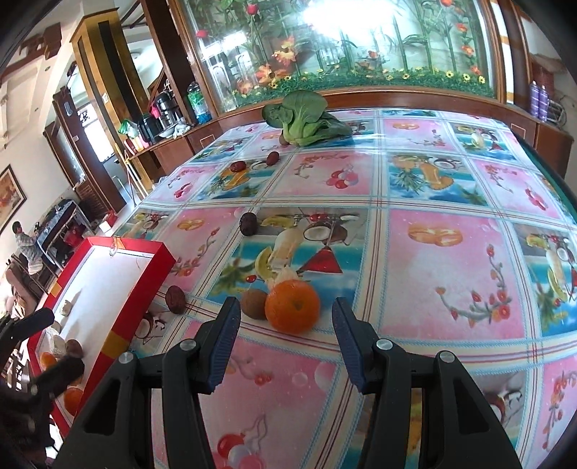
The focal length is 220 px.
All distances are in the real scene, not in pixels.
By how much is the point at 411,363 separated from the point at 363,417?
0.199ft

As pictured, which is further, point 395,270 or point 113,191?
point 113,191

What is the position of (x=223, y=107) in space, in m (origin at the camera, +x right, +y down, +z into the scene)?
(-0.419, -0.913, 1.242)

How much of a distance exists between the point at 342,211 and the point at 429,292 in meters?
0.12

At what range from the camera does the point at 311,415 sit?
3.94 inches

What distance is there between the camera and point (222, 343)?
0.08 metres

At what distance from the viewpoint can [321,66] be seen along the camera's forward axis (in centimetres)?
92.7

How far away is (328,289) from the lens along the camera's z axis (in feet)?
0.53

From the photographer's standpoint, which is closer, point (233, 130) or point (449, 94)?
point (233, 130)

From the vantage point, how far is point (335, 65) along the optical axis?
2.957ft

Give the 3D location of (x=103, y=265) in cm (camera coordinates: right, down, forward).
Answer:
(-28.9, 3.4, 26.3)

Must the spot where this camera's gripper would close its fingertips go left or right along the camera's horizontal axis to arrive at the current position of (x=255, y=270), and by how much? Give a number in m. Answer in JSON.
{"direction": "left", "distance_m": 0.028}

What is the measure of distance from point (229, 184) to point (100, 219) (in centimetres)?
395.8

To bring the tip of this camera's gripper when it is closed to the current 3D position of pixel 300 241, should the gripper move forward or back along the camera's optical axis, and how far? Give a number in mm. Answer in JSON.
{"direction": "forward", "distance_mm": 76}

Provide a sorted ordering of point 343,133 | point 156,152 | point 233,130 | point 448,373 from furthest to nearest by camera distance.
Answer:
point 156,152
point 233,130
point 343,133
point 448,373

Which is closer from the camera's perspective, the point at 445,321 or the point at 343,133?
the point at 445,321

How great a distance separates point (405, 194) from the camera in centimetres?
21.1

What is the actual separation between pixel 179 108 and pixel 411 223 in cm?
186.1

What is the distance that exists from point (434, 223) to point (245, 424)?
0.724 ft

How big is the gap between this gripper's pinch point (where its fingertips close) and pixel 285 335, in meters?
0.03

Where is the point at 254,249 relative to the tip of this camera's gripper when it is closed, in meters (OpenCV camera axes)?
(-0.031, -0.031, 0.083)

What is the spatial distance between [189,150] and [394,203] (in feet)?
4.85

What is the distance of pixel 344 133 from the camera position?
332mm

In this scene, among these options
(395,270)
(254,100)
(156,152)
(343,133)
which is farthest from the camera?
(156,152)

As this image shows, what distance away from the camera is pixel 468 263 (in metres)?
0.14

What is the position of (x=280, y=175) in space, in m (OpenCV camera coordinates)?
(-0.009, -0.098, 0.310)

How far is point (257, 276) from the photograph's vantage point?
18.7 cm
